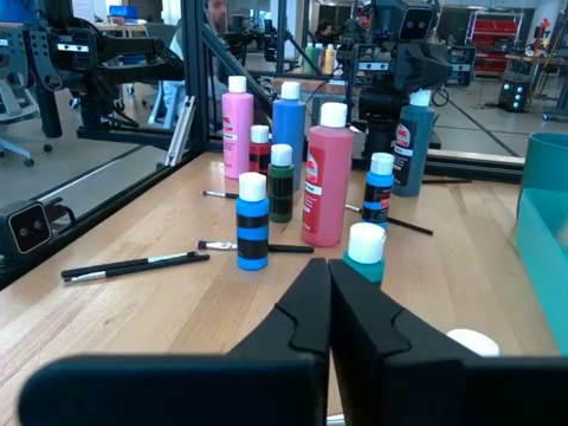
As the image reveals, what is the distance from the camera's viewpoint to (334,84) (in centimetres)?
188.2

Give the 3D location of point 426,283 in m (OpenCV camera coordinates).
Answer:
(0.150, 0.074, 0.399)

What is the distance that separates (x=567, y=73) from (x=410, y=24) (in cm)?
550.6

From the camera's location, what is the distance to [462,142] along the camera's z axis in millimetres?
3653

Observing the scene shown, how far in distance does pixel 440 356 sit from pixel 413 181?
572mm

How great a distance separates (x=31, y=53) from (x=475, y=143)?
12.289 feet

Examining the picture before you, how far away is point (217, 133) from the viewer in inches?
31.44

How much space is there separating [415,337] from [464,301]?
0.352 metres

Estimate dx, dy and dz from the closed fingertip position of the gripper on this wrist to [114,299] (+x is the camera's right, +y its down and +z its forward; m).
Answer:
(-0.170, 0.063, 0.250)

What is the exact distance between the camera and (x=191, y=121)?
0.744 metres

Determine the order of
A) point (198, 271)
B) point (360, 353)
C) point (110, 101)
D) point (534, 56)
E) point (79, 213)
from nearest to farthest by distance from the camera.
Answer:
point (360, 353) < point (198, 271) < point (79, 213) < point (110, 101) < point (534, 56)

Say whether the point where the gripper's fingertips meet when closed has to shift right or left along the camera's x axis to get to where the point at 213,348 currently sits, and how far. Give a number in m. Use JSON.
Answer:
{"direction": "left", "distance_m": 0.070}

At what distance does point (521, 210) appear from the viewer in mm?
469

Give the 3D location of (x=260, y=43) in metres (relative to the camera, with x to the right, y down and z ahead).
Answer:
(-0.133, -0.988, 2.224)

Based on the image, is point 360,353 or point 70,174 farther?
point 70,174

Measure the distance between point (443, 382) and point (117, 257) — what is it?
1.421 ft

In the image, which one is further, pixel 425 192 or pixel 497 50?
pixel 497 50

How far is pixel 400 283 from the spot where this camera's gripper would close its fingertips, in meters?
0.313

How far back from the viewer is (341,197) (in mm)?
435

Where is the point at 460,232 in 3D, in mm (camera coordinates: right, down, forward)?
(236, 26, 505)

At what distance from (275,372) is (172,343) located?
30.5 cm

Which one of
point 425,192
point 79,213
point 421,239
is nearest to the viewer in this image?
point 421,239

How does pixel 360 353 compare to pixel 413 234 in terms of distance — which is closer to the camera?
pixel 360 353

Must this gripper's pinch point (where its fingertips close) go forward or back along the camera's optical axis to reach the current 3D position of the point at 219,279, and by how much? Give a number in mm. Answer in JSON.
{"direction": "forward", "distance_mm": 283}

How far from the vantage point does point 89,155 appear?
331.1 cm

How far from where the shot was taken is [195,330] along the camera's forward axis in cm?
32.7

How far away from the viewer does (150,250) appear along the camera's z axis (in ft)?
1.445
